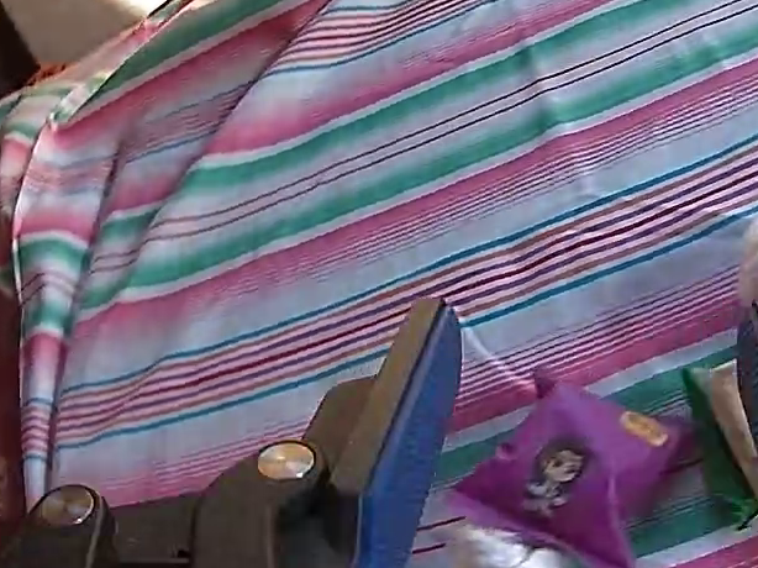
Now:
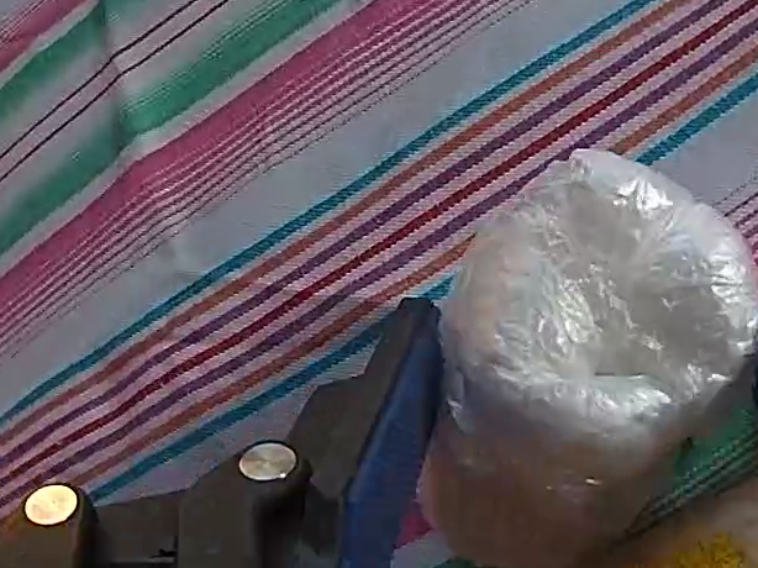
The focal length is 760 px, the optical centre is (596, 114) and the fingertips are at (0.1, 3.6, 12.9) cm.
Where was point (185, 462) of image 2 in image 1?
[575, 294]
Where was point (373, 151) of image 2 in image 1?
[719, 145]
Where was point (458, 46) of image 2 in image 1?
out of view
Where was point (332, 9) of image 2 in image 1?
[694, 74]
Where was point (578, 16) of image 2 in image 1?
out of view
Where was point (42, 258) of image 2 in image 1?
[461, 188]
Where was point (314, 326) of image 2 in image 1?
[677, 224]
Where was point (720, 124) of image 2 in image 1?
out of view
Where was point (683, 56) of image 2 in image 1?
out of view
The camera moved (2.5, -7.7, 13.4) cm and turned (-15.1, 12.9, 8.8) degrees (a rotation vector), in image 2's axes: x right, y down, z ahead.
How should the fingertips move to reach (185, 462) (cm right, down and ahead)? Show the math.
Match in image 1: (575, 294)
Lens distortion: too large to triangulate
Depth by eye ≈ 13.4 cm
Right of the camera ≈ -8.9 cm
Down from the camera ≈ 7.5 cm
Offset = (right, down, depth) - fingertips = (-8.9, 7.5, 13.4) - (0.1, 3.6, 12.9) = (-9.0, 3.9, 0.5) cm
If I closed now, would that point be between the fingertips? no
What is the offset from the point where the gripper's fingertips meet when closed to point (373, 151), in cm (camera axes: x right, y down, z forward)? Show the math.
Match in image 1: (719, 145)
Lens distortion: small
Without the rotation = (719, 145) rotated by (15.1, -12.9, -8.8) degrees = (535, -64)
Shift in y = -64 - 151 = -215 px
Pixels from centre = -64 - 114 = -178 px
Depth = (focal length · move down - pixels from centre · move ahead) / shift = (760 · (-7.7) - (-178) · 13.4) / (-215) = (-5852 - (-2385.2)) / (-215) = -3466.8 / (-215) = 16.1 cm
Right of the camera ≈ -4.9 cm
Down from the camera ≈ 0.8 cm
Offset = (right, down, depth) - fingertips = (-4.9, 0.8, 16.1) - (0.1, 3.6, 12.9) = (-5.0, -2.8, 3.2) cm
If I closed now, would that point be between the fingertips? no
